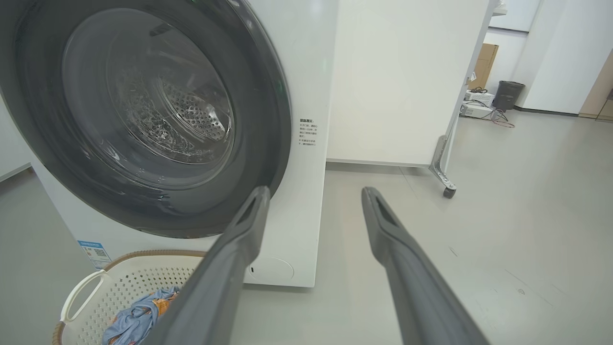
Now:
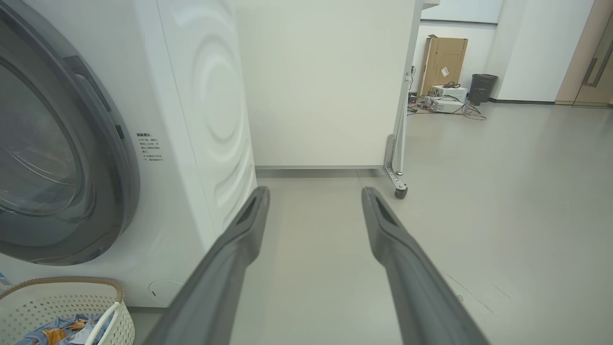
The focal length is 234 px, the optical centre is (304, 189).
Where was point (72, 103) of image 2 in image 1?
[266, 86]
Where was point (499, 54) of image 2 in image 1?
[528, 63]
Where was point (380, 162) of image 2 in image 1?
[428, 161]
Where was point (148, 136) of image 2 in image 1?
[310, 122]
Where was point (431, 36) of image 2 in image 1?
hidden
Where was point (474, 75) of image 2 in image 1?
[501, 82]
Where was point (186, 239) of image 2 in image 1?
[306, 219]
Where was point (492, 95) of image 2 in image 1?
[517, 103]
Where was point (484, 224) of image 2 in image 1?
[531, 227]
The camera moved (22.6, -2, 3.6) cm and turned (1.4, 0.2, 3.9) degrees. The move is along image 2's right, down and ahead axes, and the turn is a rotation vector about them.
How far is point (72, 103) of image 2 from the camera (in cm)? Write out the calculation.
Same point in image 1: (266, 86)
Lens distortion: too large to triangulate
Depth by eye ≈ 28.0 cm
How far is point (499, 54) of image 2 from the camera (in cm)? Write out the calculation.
Same point in image 1: (528, 63)
Lens distortion: too large to triangulate
Depth by eye ≈ 234.8 cm
